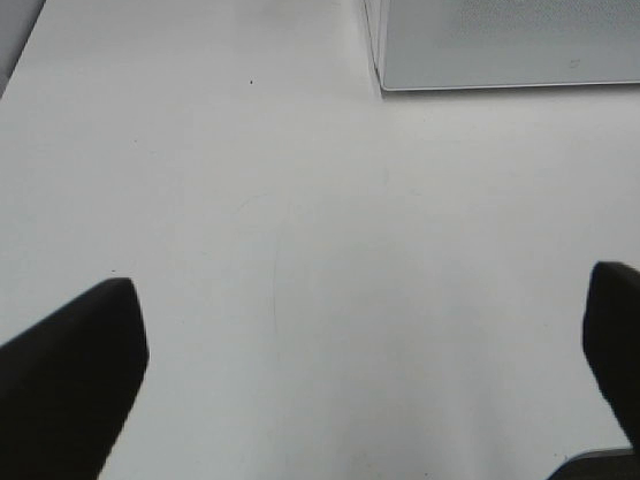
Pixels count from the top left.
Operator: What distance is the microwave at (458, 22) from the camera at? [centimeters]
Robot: About 50.2 centimetres.
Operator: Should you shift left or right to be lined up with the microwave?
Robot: My answer: right.
